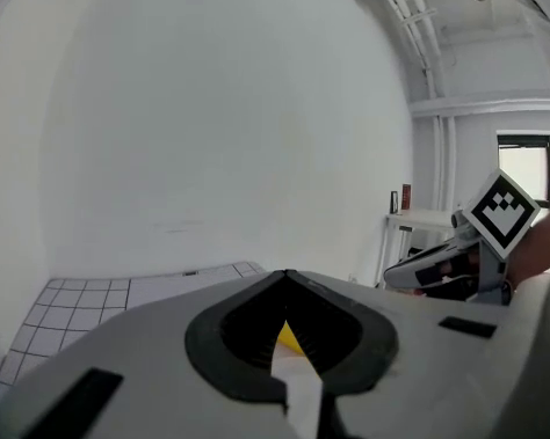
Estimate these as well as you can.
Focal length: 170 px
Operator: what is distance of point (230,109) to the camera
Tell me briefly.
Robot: The camera is separated from point (230,109) by 438 millimetres.
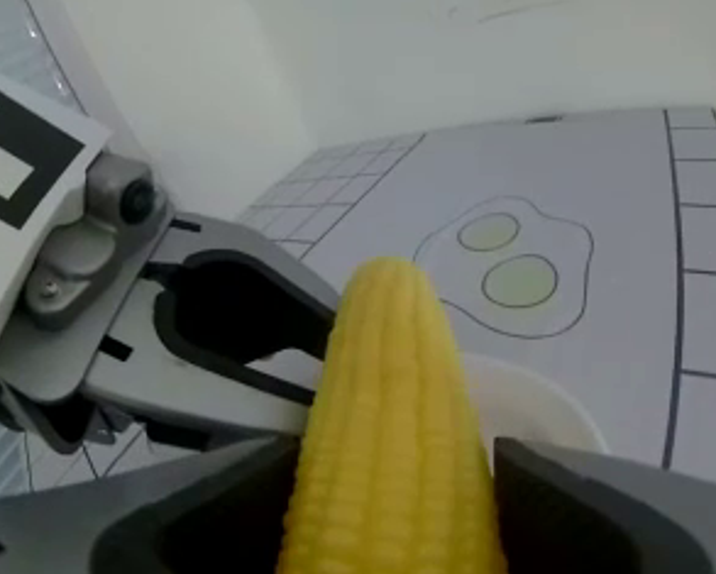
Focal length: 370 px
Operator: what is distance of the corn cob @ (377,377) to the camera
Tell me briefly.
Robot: The camera is separated from the corn cob @ (377,377) by 99 millimetres.
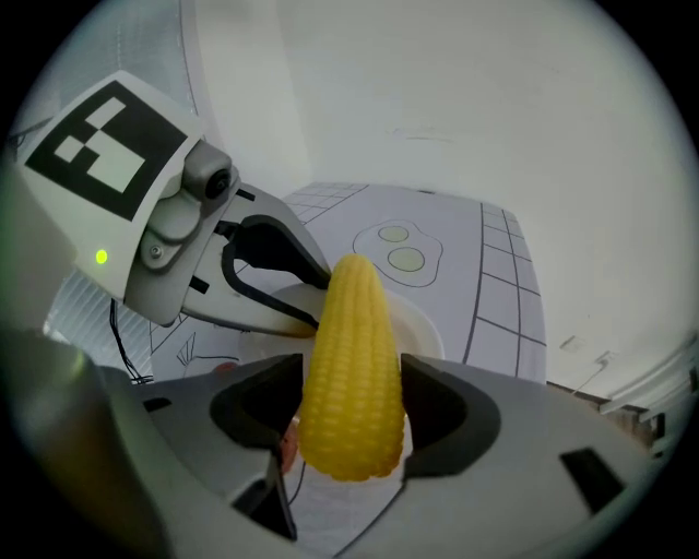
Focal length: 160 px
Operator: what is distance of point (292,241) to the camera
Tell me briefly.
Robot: The camera is separated from point (292,241) by 124 millimetres.
